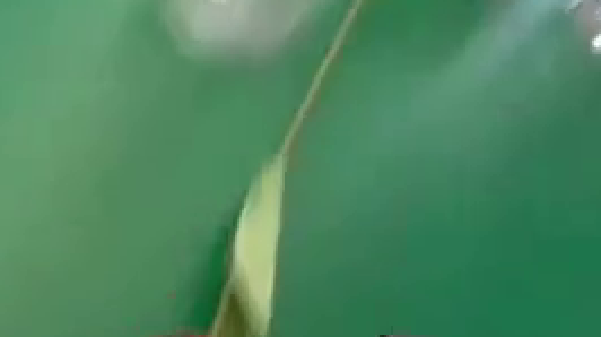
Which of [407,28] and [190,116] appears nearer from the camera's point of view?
[190,116]

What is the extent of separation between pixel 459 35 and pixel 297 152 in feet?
0.526

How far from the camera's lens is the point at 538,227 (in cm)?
42.1

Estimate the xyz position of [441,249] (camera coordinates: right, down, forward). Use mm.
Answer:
(69, 41, 374)

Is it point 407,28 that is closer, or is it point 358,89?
point 358,89

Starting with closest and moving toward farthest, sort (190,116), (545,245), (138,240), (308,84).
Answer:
(138,240)
(190,116)
(308,84)
(545,245)

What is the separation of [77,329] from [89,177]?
6.2 cm

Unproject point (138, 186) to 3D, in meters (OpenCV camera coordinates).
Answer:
(-0.067, 0.008, 0.296)

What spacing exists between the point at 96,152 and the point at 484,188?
0.217 m

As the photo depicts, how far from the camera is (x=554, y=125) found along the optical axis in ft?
1.545

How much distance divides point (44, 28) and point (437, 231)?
21.1 cm

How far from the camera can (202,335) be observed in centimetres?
28.2

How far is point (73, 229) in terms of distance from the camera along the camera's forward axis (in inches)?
10.70

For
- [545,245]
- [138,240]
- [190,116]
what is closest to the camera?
[138,240]

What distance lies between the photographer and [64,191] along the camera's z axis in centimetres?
27.7

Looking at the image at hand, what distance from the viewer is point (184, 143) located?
31.7 centimetres

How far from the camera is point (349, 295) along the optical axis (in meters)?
0.330

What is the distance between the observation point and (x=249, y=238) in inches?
12.06

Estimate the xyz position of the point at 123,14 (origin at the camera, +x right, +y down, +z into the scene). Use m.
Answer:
(-0.080, -0.068, 0.329)

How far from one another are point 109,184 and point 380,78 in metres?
0.173

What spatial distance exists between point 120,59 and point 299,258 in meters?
0.117

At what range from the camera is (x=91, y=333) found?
258 millimetres
